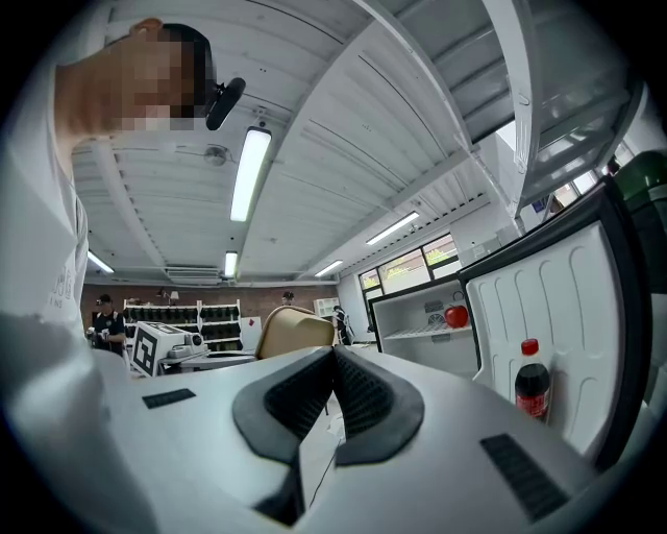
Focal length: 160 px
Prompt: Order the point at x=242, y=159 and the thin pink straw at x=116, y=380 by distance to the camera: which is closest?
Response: I can't spot any thin pink straw.

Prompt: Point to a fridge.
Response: x=427, y=318

